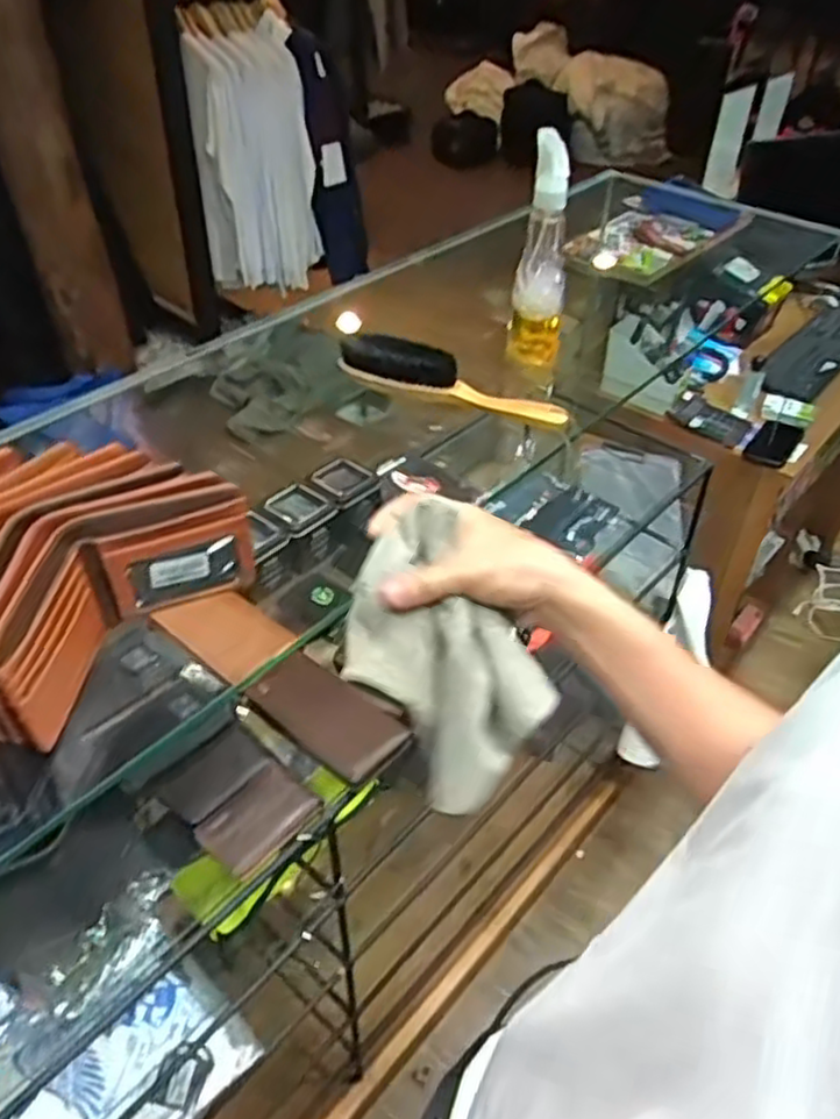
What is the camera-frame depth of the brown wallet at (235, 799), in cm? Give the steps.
Opposite edges: (193, 752), (281, 849)
True size across the line of sight ≈ 12.9 cm
Size in the image = √((281 - 193)² + (849 - 752)²) = 131 px
Focal length ≈ 830 px
Depth = focal length × true size / size in the image = 830 × 12.9 / 131 = 81.7 cm
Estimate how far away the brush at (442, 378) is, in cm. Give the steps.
Opposite edges: (340, 356), (568, 414)
True size across the line of sight ≈ 23.2 cm
Size in the image = √((568 - 340)² + (414 - 356)²) = 235 px
Depth = focal length × true size / size in the image = 830 × 23.2 / 235 = 81.9 cm
